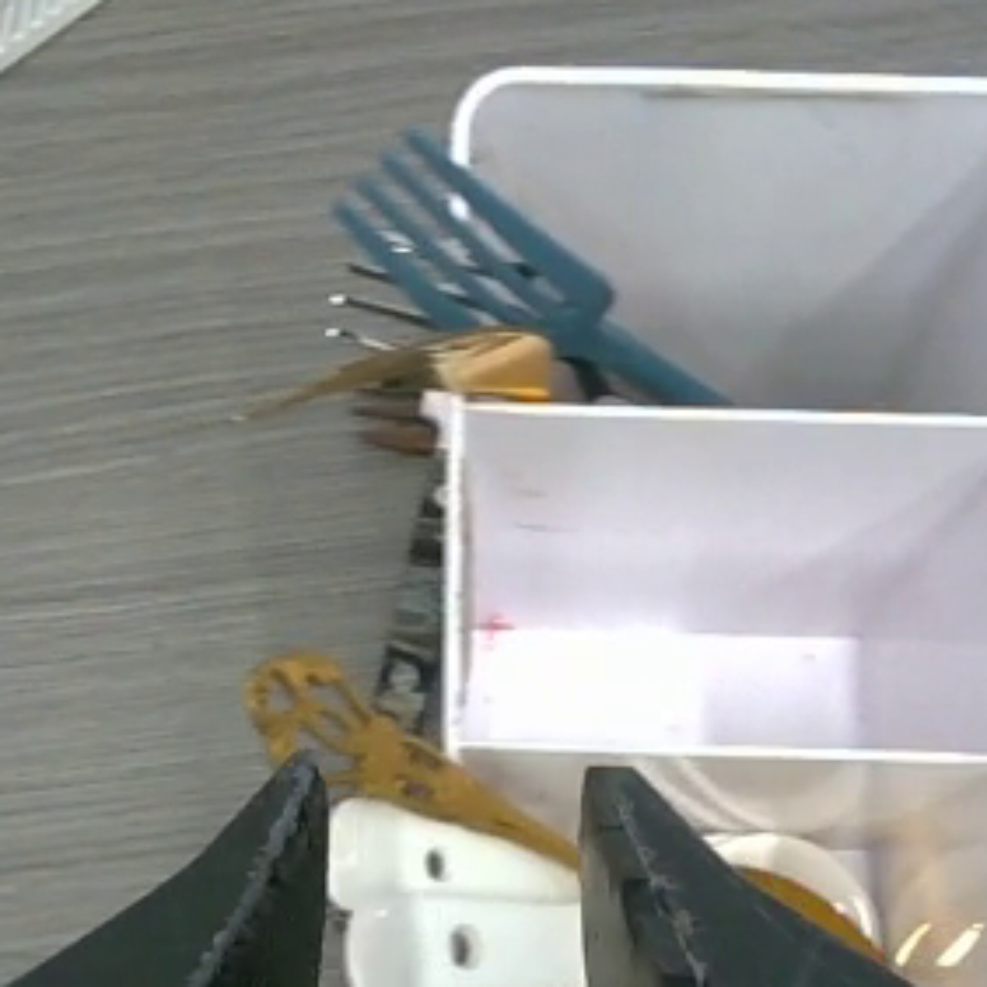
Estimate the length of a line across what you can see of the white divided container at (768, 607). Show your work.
Actual size ~ 13.7 cm
Edge pixels: (737, 829), (764, 73)
Size in the image = sqrt((764 - 737)**2 + (829 - 73)**2) = 756 px
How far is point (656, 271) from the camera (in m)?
0.261
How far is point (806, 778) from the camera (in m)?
0.242
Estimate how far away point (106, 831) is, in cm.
31.3
